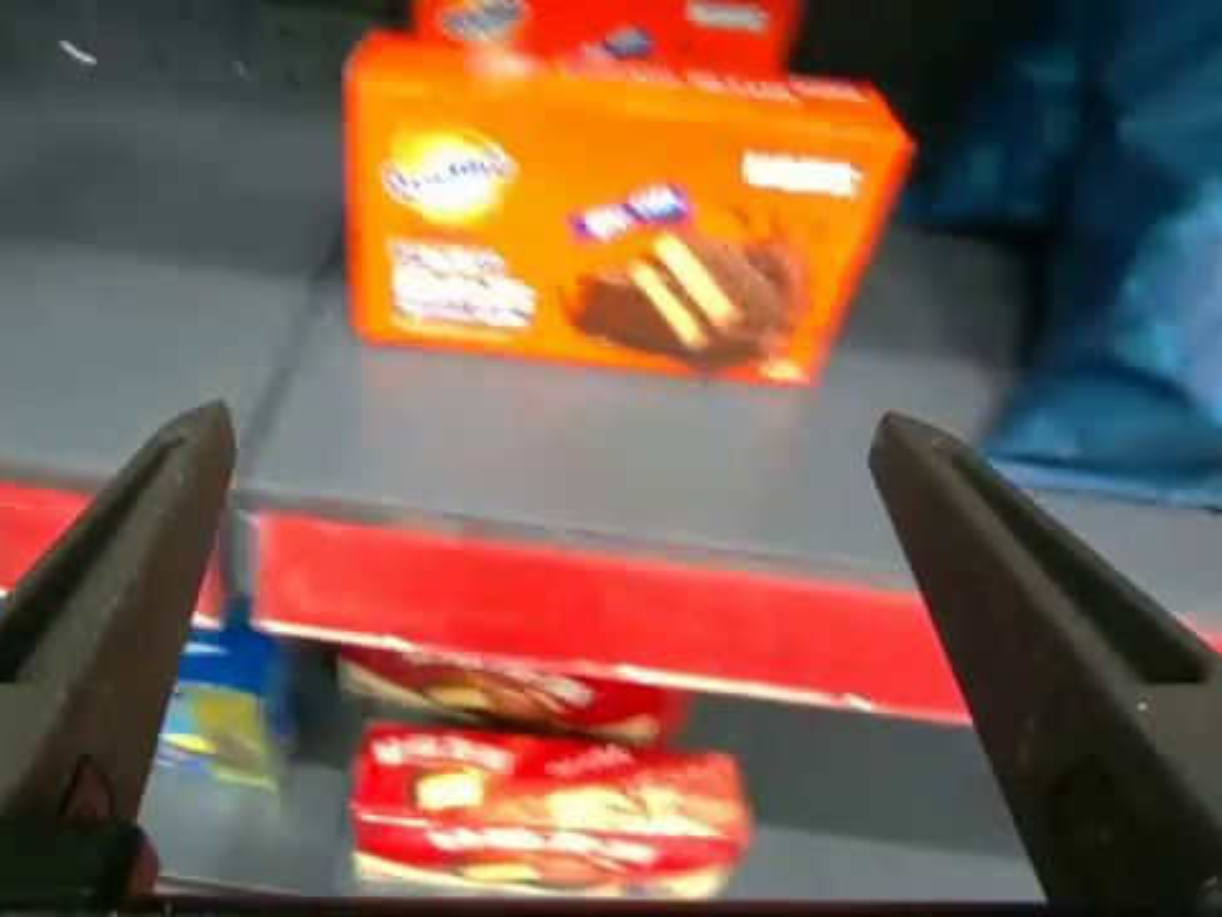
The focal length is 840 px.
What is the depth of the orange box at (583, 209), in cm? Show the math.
Actual span ≈ 18.3 cm
Opposite edges: (348, 184), (875, 240)
Apparent span = sqrt((875 - 348)^2 + (240 - 184)^2) = 530 px
Distance = focal length * actual span / apparent span = 840 * 18.3 / 530 = 29.0 cm
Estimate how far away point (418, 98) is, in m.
0.264
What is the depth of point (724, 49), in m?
0.390
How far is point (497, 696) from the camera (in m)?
0.644
